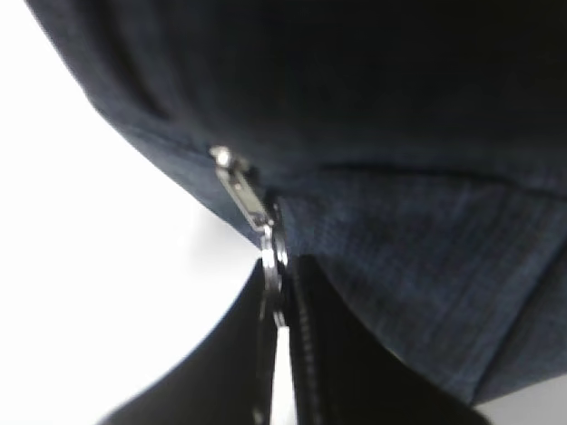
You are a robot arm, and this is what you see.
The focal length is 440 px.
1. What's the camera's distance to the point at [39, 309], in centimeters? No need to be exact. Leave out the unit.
18
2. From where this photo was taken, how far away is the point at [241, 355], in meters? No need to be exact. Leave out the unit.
0.07
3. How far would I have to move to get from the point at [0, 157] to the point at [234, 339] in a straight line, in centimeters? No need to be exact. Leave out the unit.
19
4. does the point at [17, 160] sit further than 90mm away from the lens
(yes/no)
Yes
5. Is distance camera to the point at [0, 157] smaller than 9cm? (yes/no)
No
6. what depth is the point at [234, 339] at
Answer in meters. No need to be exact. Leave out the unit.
0.08
